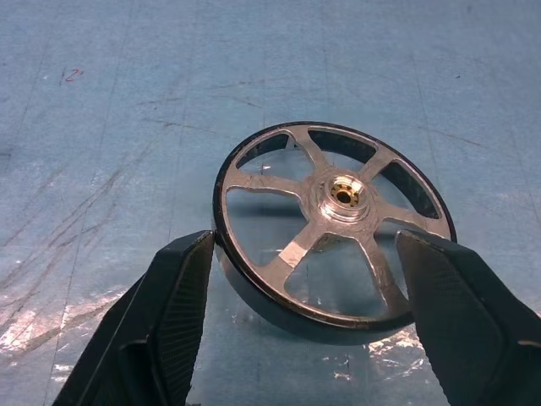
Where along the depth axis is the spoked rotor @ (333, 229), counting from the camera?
11.1 cm.
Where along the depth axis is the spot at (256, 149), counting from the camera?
13.1 cm.
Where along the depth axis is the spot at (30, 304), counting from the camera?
12.9 cm.
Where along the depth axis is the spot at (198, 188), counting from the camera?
15.6 cm.
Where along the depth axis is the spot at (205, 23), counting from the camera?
20.2 cm.
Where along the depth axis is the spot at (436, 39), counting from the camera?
21.1 cm.
